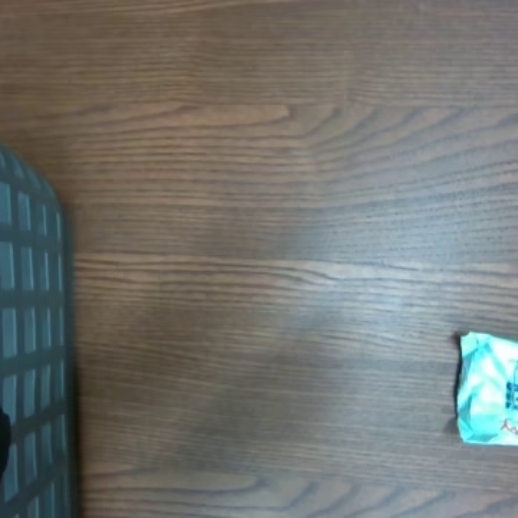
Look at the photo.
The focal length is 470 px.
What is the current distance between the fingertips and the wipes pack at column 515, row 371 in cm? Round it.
29
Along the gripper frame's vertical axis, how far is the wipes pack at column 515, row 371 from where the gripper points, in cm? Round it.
13 down
